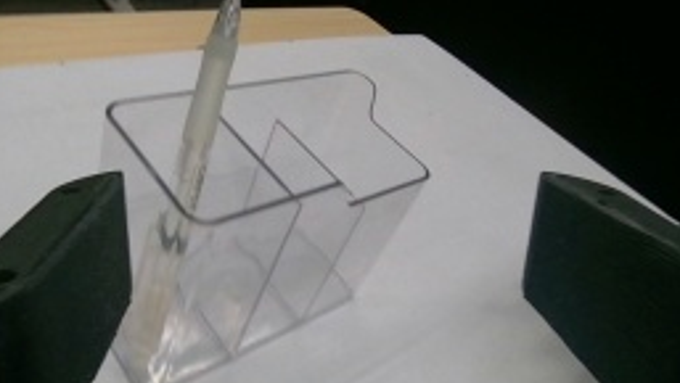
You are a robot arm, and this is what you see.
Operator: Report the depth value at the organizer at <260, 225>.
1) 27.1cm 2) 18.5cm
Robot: 2
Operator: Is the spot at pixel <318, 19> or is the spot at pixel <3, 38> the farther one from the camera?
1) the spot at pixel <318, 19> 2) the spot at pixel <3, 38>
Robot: 1
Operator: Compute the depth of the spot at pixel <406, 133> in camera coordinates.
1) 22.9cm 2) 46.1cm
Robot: 2
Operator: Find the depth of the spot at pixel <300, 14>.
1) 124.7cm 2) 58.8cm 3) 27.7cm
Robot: 2
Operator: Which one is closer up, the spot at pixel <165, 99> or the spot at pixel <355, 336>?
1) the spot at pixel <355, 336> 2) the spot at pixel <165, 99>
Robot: 2
